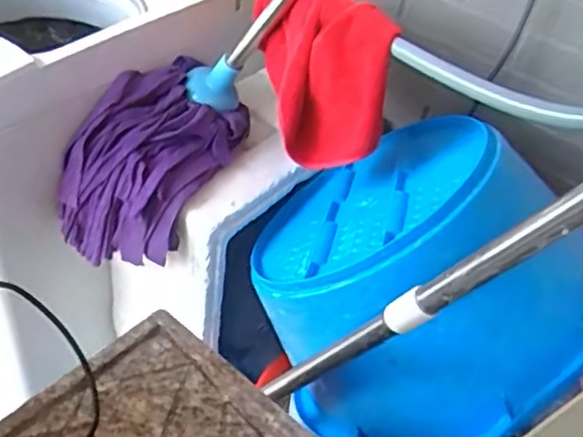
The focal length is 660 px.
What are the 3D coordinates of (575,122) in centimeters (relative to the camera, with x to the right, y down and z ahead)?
(20.8, -7.1, 51.0)

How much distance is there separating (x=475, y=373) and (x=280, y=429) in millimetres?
194

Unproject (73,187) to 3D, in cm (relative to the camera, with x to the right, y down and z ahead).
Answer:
(-26.1, -3.7, 76.7)

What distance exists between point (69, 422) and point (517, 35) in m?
0.612

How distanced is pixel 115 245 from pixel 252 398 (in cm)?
34.4

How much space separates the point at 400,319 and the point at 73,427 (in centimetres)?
26.4

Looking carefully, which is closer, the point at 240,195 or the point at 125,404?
the point at 125,404

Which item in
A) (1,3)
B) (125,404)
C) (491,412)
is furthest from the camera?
(1,3)

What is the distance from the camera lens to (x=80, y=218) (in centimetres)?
78.2

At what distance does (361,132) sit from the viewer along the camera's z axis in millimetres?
687

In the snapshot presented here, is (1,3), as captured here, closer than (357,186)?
No

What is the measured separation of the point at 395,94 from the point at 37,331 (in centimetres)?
59.3

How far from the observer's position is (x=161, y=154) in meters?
0.767

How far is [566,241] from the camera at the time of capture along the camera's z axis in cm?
65.5

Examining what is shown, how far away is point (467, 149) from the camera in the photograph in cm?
68.3

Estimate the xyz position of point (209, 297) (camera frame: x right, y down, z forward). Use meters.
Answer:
(-0.100, 0.095, 0.794)

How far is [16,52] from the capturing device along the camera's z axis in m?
0.695

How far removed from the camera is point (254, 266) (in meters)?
0.744

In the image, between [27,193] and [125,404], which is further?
[27,193]

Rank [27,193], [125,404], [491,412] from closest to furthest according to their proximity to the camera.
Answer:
[125,404] → [491,412] → [27,193]

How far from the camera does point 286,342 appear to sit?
0.713 metres

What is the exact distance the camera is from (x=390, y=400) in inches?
25.09

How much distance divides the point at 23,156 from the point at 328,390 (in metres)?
0.489
